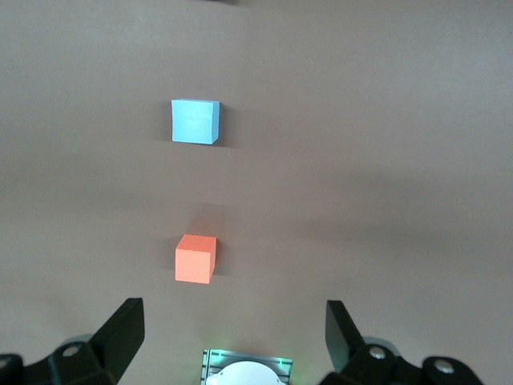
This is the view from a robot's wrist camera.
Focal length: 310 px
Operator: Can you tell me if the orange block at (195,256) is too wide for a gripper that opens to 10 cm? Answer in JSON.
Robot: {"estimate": false}
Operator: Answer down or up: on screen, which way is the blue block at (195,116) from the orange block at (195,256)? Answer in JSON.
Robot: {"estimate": "up"}
